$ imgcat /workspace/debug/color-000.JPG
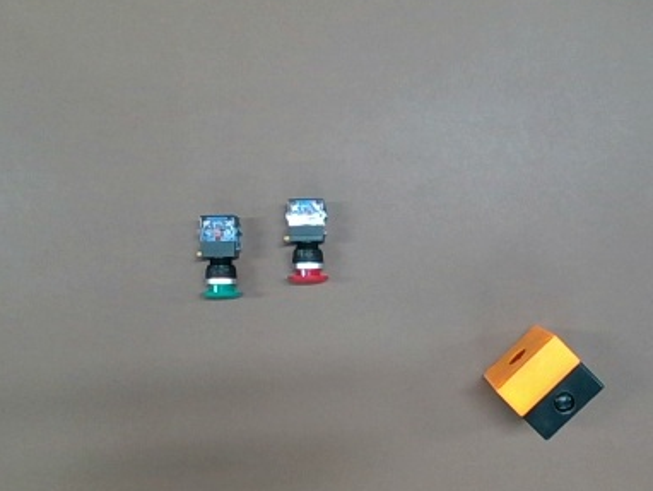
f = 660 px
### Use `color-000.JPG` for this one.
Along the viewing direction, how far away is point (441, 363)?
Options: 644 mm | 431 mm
644 mm

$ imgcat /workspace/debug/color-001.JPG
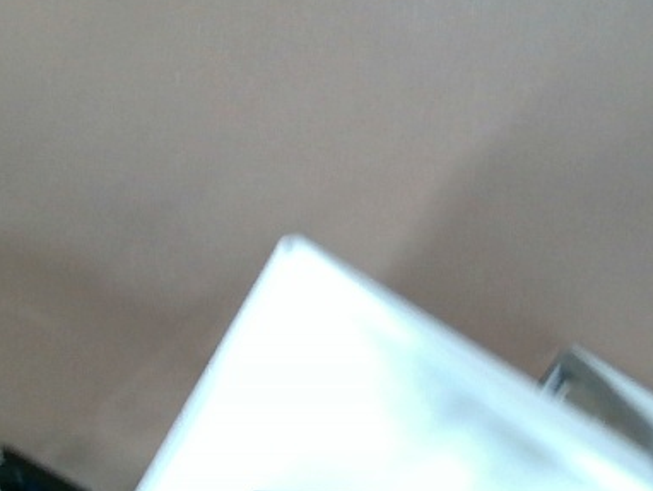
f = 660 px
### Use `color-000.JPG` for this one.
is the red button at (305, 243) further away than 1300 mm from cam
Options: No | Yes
No

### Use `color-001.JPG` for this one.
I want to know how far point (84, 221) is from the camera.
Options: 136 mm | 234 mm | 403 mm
403 mm

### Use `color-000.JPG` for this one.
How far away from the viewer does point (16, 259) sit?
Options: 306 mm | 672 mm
672 mm

